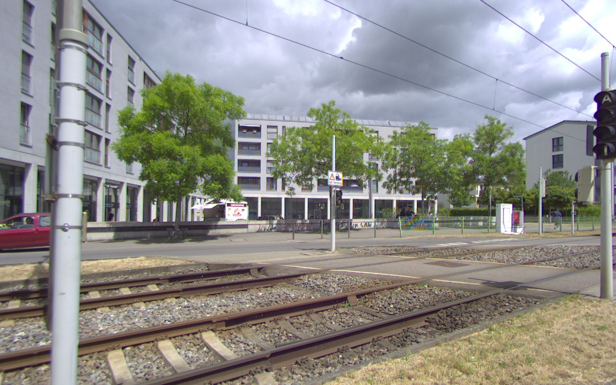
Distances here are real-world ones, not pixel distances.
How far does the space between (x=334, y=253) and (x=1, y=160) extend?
21185 millimetres

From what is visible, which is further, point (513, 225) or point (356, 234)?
point (513, 225)

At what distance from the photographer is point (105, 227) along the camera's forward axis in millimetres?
19745

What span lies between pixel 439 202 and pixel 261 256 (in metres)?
69.3

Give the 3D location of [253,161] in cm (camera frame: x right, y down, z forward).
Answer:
(-944, -510, 6105)

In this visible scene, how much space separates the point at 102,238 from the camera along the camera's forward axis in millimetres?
17520

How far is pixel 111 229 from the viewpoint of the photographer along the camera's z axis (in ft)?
65.2

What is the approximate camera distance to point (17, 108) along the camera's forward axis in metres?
19.2

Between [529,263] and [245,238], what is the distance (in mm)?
11687

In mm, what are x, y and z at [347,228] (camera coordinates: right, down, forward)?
(2508, 2204, 22469)

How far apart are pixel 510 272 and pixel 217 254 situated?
8040 millimetres

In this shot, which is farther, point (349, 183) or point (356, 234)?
point (349, 183)

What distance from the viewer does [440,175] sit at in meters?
27.1

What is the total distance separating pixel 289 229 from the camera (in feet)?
72.0

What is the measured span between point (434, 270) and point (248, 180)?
54462 mm

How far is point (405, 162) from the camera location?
26131mm

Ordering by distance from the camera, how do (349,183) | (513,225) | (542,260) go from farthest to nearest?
(349,183) → (513,225) → (542,260)

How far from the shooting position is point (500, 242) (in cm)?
1548

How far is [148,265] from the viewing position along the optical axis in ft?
27.8

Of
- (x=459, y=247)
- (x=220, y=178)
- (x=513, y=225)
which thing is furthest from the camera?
(x=513, y=225)

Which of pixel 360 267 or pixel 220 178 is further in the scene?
pixel 220 178

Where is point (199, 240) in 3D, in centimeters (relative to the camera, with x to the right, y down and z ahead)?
(-506, 215, 1630)

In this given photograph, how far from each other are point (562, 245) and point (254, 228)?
1528 cm
